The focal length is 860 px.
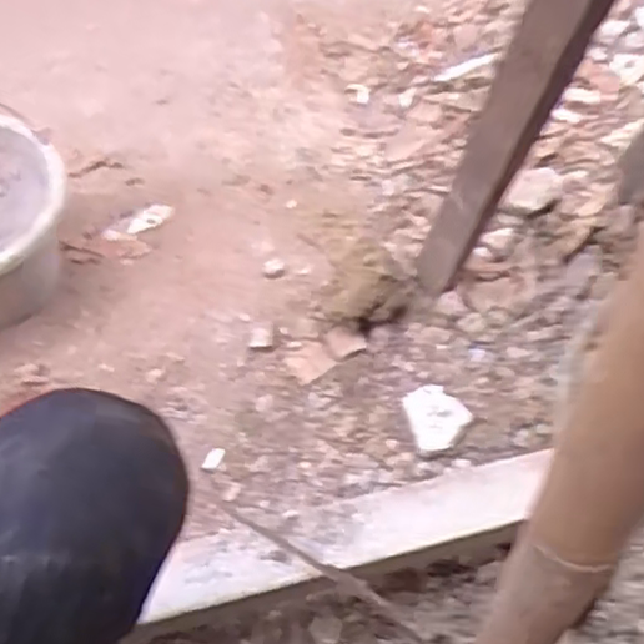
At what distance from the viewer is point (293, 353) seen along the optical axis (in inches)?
41.55

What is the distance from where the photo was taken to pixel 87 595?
0.429 metres

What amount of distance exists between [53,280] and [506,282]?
0.580 metres

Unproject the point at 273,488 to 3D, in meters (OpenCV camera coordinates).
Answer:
(-0.055, 0.190, 0.962)

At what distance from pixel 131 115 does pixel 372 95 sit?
369 millimetres

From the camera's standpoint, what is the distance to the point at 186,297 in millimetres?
1113

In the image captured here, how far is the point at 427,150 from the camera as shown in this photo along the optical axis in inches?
51.70

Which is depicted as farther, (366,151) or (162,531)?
(366,151)

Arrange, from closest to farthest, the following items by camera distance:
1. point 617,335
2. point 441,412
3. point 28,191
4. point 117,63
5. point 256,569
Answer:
point 617,335
point 256,569
point 441,412
point 28,191
point 117,63

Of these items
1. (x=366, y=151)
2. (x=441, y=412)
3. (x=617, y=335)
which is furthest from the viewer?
(x=366, y=151)

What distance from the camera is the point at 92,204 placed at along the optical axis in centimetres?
123.2

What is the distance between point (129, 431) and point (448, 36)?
3.703 feet

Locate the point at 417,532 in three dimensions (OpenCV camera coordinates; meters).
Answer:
(0.087, 0.193, 0.771)

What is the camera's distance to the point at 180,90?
4.511ft

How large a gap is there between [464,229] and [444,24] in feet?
2.011

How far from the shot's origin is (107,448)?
45.7cm

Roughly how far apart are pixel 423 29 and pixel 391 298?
60.8 centimetres

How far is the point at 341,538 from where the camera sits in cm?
77.5

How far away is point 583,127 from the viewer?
4.205 feet

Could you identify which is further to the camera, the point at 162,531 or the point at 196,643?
the point at 196,643

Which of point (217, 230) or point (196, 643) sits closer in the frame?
point (196, 643)

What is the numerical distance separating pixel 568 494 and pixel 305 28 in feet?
3.944

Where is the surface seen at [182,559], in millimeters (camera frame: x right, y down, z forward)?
(-128, 218, 763)
